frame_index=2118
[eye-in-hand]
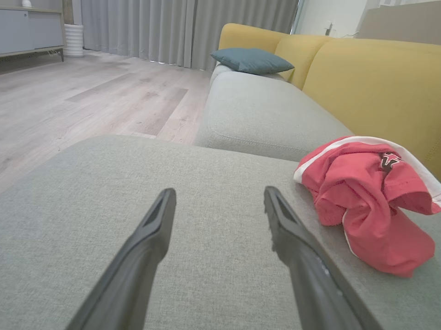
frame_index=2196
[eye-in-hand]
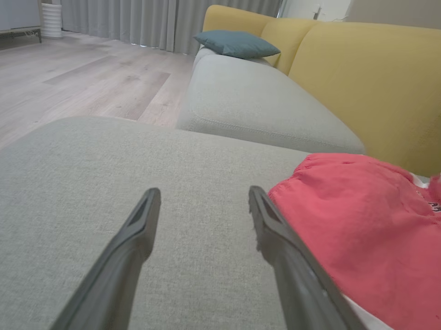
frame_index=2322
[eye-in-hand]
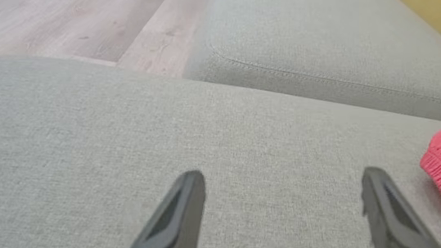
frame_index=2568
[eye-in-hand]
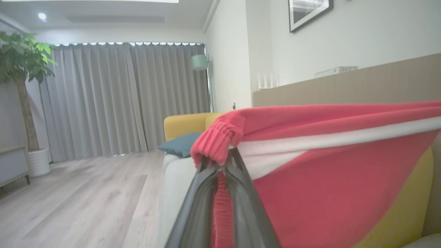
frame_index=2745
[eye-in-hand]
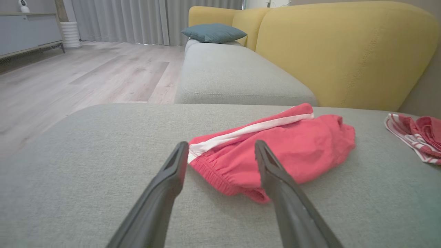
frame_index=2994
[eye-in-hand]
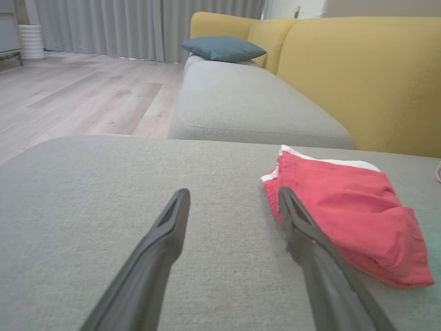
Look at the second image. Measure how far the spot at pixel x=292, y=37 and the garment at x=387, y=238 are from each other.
Approximately 66.8 in
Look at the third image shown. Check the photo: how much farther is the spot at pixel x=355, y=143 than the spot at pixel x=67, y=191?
Approximately 3.4 in
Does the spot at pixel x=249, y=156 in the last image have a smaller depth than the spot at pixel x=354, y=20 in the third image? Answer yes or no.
Yes
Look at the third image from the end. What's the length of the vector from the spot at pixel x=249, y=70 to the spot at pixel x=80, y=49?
Approximately 122.8 in
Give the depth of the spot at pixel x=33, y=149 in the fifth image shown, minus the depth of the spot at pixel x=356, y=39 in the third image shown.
-16.5 in
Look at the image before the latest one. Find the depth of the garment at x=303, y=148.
Approximately 8.7 in
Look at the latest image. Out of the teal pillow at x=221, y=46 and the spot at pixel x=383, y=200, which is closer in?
The spot at pixel x=383, y=200
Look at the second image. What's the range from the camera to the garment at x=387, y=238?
Approximately 8.7 in
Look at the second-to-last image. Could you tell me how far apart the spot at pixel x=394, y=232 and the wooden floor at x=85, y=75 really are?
Approximately 83.2 in
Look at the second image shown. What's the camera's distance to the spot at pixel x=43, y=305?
Approximately 5.5 in
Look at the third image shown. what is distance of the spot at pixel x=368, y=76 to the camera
Approximately 23.9 in
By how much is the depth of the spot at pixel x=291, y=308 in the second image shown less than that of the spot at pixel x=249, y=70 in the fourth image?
65.1 in
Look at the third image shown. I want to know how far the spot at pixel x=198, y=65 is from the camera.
Approximately 25.4 in
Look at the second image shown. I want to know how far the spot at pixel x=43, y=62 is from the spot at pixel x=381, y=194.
Approximately 92.9 in
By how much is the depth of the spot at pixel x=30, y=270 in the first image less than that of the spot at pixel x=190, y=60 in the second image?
111.5 in
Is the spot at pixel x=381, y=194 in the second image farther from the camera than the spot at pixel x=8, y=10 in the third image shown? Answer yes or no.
No
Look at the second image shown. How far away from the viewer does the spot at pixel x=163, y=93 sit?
Approximately 66.5 in
